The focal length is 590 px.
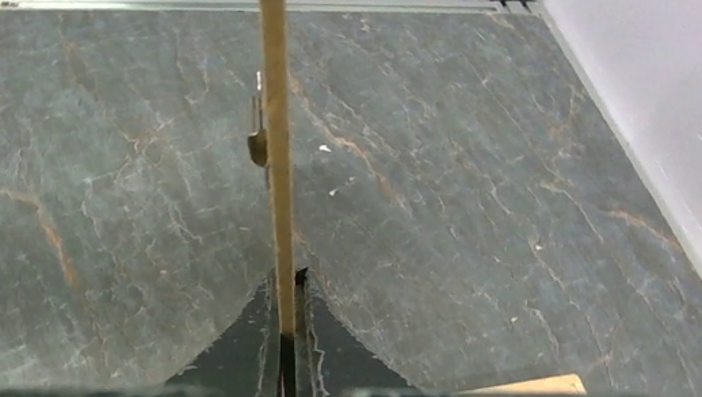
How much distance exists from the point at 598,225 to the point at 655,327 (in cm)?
10.0

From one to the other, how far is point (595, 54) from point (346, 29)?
28.8 centimetres

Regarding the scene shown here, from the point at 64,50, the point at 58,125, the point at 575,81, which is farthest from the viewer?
the point at 575,81

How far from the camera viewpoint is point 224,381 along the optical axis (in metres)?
0.08

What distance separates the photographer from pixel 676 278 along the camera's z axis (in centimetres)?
54.8

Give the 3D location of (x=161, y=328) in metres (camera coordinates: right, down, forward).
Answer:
(-0.132, 0.091, 0.395)

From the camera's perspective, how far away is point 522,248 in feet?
1.71

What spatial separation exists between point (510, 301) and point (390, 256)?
103 mm

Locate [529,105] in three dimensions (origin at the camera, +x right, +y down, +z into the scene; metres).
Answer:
(0.183, -0.097, 0.631)

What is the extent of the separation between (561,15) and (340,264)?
1.520 feet

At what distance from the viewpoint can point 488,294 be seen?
1.586 feet

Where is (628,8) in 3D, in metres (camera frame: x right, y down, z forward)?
(0.290, -0.200, 0.651)

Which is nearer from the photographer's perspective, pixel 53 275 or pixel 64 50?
pixel 53 275

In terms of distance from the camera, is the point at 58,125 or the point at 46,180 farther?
the point at 58,125

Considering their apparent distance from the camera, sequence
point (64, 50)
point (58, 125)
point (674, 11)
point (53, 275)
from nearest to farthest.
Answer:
point (53, 275), point (58, 125), point (64, 50), point (674, 11)

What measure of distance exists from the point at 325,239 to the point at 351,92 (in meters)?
0.17

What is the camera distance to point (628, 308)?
51.3 cm

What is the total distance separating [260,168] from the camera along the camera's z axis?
0.49 m

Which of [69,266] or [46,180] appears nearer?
[69,266]

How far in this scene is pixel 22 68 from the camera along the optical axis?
0.49m

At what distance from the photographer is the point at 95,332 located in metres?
0.38

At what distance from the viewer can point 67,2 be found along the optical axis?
1.877ft

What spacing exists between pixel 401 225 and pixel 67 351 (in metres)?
0.28
